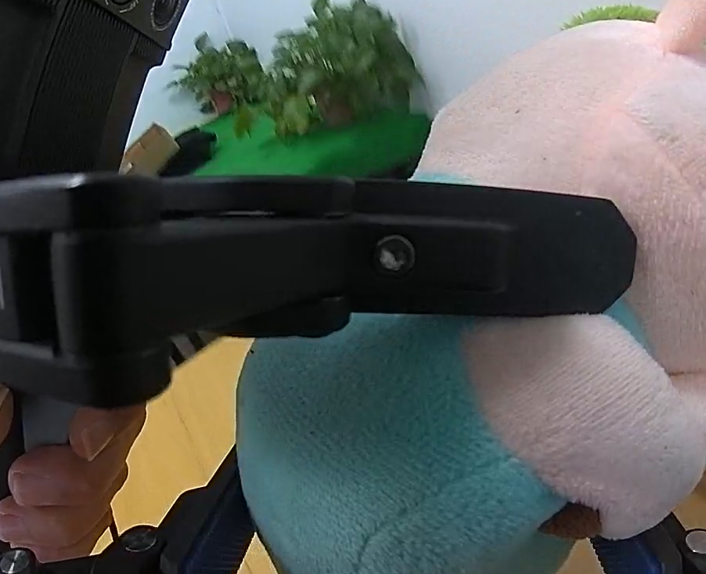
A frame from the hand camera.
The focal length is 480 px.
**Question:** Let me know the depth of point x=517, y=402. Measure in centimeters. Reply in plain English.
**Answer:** Point x=517, y=402 has a depth from the camera of 6.9 centimeters.

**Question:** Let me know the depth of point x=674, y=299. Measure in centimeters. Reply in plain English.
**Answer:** Point x=674, y=299 has a depth from the camera of 7.2 centimeters.

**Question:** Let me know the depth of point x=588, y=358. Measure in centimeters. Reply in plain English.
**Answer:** Point x=588, y=358 has a depth from the camera of 6.6 centimeters.

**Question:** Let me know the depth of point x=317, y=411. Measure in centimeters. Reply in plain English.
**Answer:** Point x=317, y=411 has a depth from the camera of 8.3 centimeters.

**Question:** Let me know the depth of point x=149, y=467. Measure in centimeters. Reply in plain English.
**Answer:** Point x=149, y=467 has a depth from the camera of 48.6 centimeters.

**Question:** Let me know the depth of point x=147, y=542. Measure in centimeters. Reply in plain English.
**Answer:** Point x=147, y=542 has a depth from the camera of 8.0 centimeters.

